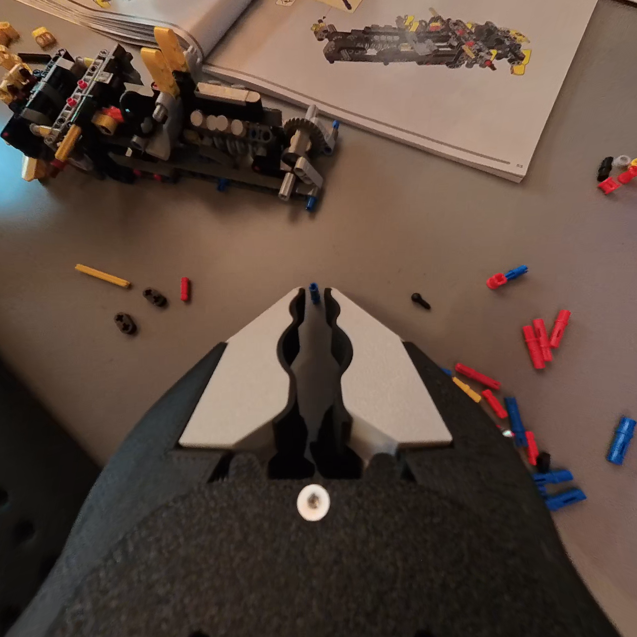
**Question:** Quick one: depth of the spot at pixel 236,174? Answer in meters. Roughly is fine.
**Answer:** 0.18

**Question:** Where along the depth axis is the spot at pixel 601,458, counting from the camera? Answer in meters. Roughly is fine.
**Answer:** 0.13

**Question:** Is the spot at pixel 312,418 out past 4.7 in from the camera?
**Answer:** Yes

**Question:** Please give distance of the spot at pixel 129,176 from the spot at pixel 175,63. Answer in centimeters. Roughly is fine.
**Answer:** 8

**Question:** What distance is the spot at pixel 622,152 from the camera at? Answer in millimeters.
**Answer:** 178

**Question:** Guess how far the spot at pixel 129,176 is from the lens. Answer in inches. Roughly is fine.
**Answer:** 8

